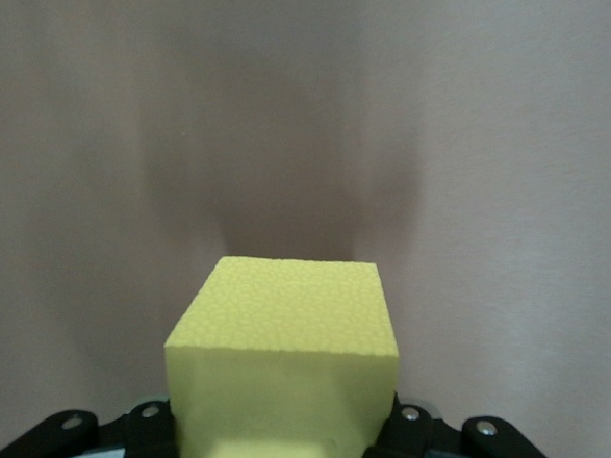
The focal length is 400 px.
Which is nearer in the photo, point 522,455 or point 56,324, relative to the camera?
point 522,455

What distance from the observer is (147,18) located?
0.706 ft

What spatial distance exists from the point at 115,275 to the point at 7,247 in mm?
83

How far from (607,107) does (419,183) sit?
84 millimetres

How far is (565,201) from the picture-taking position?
181 mm

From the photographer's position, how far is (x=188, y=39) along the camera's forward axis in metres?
0.212

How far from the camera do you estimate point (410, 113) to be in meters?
0.191

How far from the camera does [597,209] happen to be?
0.584 feet

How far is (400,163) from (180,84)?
12.4 centimetres

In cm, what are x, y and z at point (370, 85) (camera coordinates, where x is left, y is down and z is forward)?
(-3.1, -6.8, 19.3)

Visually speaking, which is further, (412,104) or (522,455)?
(412,104)

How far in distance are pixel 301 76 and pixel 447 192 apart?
9.1cm

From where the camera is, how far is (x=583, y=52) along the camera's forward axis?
168mm

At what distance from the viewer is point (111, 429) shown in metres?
0.114

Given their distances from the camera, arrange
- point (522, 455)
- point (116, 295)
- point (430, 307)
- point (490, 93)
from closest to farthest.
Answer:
point (522, 455)
point (490, 93)
point (430, 307)
point (116, 295)

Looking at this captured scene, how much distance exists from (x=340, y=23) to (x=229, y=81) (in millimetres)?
63

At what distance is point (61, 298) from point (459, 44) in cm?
28.0

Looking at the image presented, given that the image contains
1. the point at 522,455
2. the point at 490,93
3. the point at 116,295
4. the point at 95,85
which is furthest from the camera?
the point at 116,295

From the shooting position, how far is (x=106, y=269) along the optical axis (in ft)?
0.840

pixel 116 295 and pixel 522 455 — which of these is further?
pixel 116 295

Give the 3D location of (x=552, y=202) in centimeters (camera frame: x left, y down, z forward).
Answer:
(-11.4, -1.2, 18.2)

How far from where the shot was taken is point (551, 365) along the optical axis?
0.647 ft

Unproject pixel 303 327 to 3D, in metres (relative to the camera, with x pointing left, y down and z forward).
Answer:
(0.000, 0.028, 0.113)
